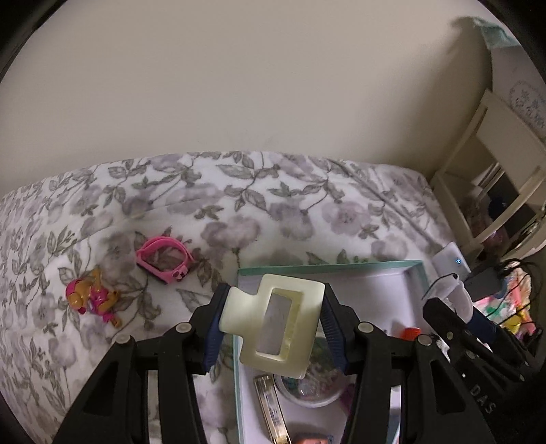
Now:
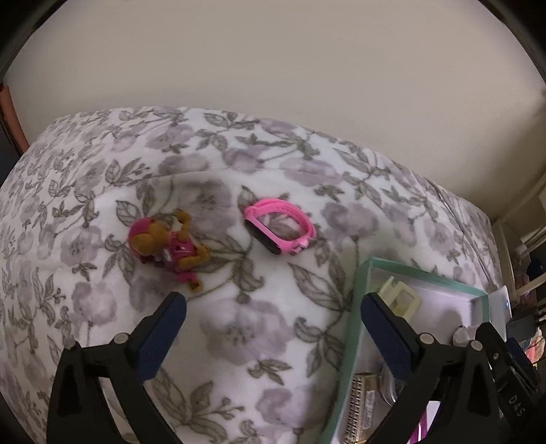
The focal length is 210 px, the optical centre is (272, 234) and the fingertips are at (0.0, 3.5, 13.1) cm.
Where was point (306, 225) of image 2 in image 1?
[184, 253]
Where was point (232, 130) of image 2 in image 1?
[129, 179]
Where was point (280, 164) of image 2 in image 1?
[166, 199]
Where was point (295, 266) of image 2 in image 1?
[182, 291]
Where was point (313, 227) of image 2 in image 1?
[190, 253]
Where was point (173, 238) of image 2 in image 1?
[92, 291]
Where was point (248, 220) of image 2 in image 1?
[138, 263]
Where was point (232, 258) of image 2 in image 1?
[135, 295]
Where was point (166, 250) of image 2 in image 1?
[89, 301]
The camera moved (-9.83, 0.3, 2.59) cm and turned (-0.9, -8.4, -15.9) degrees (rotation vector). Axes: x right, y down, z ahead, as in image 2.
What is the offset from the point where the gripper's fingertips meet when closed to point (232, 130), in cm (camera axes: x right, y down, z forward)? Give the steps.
Match in image 1: (129, 179)
Lens distortion: too large to triangulate
Estimated depth ≈ 27.5 cm
Right of the camera ≈ -5.7 cm
Down from the camera ≈ -15.2 cm
From the fingertips = (right, down, depth) − fingertips = (-5.7, -15.2, 27.5) − (0.0, 3.5, 13.1) = (-5.7, -18.7, 14.4) cm
Is that point where the fingertips would close? no
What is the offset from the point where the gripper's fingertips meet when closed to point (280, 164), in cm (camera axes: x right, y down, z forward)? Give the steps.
Match in image 1: (166, 199)
Lens distortion: too large to triangulate
Estimated depth ≈ 25.0 cm
Right of the camera ≈ 1.0 cm
Down from the camera ≈ -8.8 cm
From the fingertips = (right, down, depth) − fingertips = (1.0, -8.8, 25.0) − (0.0, 3.5, 13.1) = (1.0, -12.3, 11.9) cm
Is that point where the fingertips would close? no
